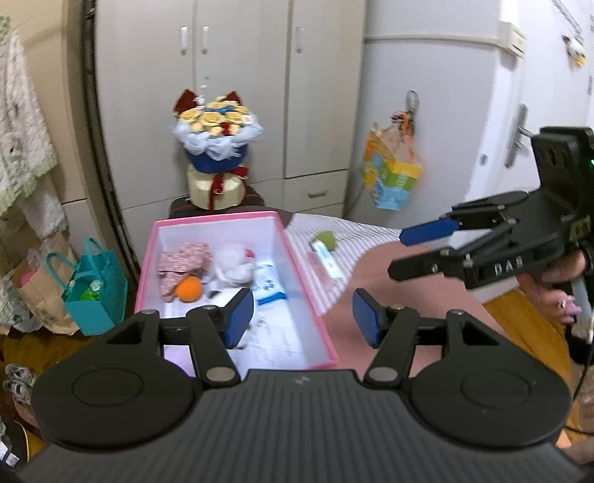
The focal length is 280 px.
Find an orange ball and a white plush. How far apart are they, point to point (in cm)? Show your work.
Orange ball: at (188, 289), depth: about 39.4 cm
White plush: at (234, 262), depth: about 38.5 cm
Difference across the image: about 8.9 cm
Depth difference = 39.4 - 38.5 = 0.9 cm
Distance = sqrt(difference across the image^2 + depth difference^2) = sqrt(8.9^2 + 0.9^2) = 8.9 cm
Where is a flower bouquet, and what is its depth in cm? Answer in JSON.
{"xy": [215, 149], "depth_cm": 71.1}
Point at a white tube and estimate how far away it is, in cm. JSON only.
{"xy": [329, 260], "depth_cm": 47.0}
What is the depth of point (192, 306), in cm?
40.8
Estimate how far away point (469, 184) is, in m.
0.71
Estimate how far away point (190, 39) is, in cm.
72.0
